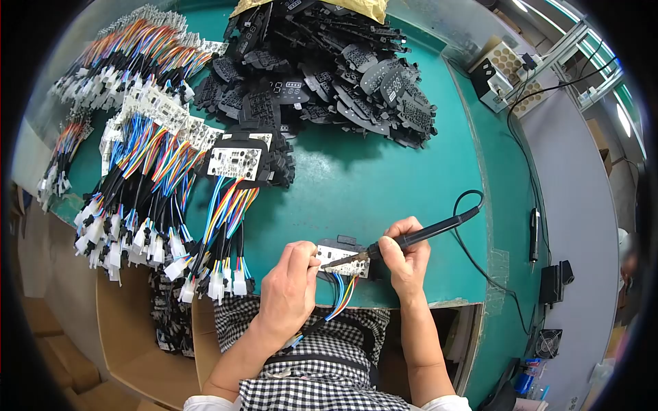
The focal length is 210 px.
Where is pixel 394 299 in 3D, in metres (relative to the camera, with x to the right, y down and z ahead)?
(0.100, 0.136, 0.304)

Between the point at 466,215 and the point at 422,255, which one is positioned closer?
the point at 466,215

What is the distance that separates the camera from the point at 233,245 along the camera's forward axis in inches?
10.26

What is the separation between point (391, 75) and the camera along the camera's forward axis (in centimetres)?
31.9

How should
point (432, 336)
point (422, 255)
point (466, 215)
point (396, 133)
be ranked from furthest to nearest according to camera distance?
point (396, 133) > point (432, 336) > point (422, 255) > point (466, 215)

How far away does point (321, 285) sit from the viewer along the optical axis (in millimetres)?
293

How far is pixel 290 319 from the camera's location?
0.697ft

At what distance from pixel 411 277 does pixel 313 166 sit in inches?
8.68

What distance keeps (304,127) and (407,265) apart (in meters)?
0.28

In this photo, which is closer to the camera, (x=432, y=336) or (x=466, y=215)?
(x=466, y=215)

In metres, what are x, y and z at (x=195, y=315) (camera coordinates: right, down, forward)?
(-0.355, 0.268, 0.419)

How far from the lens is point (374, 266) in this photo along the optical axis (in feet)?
1.00

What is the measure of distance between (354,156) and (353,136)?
43 millimetres

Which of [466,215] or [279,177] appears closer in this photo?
[466,215]

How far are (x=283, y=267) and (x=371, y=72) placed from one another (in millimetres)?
347

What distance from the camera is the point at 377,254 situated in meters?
0.25

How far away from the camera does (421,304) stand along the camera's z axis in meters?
0.27

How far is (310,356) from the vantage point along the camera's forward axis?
1.042ft

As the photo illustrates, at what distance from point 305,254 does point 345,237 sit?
0.361ft

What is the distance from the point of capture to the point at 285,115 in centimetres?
34.5

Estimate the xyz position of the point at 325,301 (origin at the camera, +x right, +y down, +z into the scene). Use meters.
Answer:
(-0.009, 0.127, 0.287)

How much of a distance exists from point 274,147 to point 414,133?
31.6 centimetres

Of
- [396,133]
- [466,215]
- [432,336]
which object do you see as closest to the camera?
[466,215]
